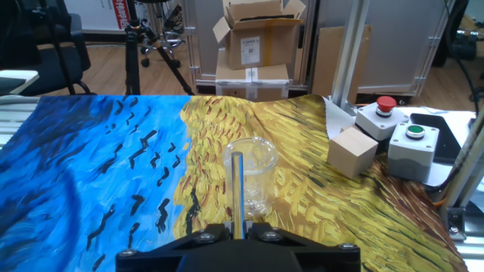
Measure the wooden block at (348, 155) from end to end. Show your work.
Actual span ≈ 7.9 cm
Edges: (339, 170), (363, 133)
Span in pixels = √((363 - 339)² + (170 - 133)²) = 44 px
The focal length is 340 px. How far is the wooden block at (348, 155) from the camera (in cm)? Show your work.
Depth = focal length · actual span / span in pixels = 340 · 7.9 / 44 = 61.0 cm
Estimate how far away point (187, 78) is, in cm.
250.4
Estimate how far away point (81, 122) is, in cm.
74.7
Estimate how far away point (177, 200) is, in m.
0.58
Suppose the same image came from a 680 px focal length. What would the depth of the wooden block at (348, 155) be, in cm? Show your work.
Depth = focal length · actual span / span in pixels = 680 · 7.9 / 44 = 122.1 cm
